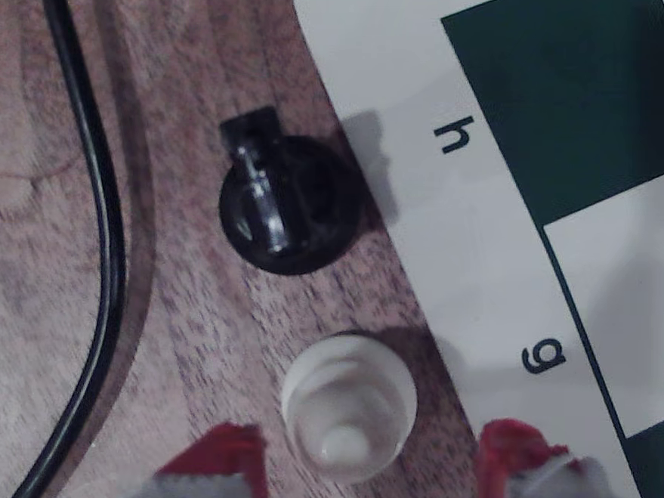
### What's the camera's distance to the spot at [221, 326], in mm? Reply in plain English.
In camera coordinates, the spot at [221, 326] has a depth of 148 mm.

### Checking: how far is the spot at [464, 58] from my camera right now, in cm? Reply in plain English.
Looking through the camera, the spot at [464, 58] is about 14.4 cm away.

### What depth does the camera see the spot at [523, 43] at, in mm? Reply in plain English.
The distance from the camera to the spot at [523, 43] is 144 mm.

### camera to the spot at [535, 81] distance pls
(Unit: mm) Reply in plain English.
The estimated depth of the spot at [535, 81] from the camera is 144 mm.

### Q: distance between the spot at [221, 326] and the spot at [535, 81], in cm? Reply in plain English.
The distance separating the spot at [221, 326] and the spot at [535, 81] is roughly 6.4 cm.

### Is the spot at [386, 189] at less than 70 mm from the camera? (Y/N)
N

